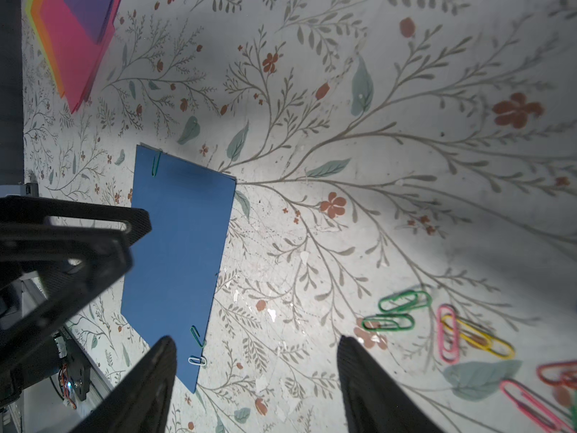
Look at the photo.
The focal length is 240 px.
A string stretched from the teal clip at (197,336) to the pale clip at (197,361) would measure 2.5 cm.
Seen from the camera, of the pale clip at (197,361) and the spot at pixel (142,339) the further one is the spot at pixel (142,339).
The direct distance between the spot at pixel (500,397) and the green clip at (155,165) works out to 29.8 cm.
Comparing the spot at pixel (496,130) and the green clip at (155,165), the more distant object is the green clip at (155,165).
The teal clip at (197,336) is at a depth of 23.1 cm.
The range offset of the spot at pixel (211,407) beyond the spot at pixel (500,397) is 9.8 cm.
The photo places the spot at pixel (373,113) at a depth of 14.6 cm.
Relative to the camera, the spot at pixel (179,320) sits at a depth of 24.4 cm.
